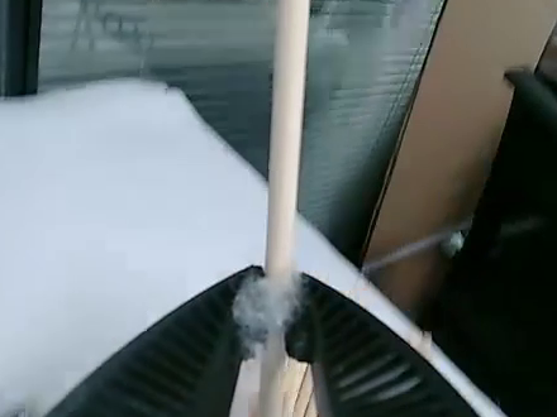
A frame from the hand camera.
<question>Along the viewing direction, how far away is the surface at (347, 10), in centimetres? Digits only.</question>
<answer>96.5</answer>
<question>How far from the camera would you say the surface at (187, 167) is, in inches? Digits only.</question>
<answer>25.2</answer>
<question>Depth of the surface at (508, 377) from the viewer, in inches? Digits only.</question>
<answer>30.2</answer>
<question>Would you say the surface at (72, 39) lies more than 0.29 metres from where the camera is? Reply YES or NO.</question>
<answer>YES</answer>
